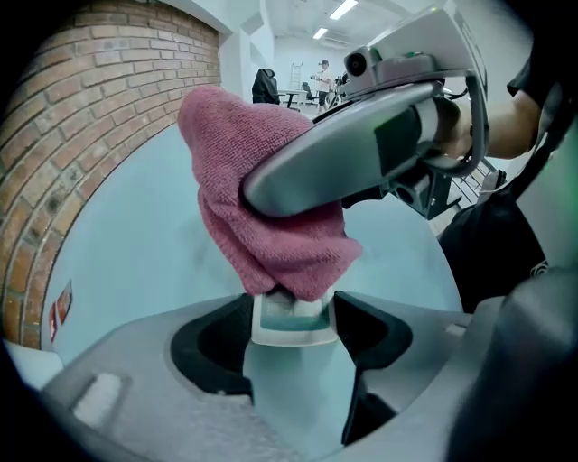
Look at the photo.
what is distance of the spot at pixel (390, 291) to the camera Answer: approx. 4.0 in
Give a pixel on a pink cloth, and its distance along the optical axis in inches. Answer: (262, 222), 2.5 in
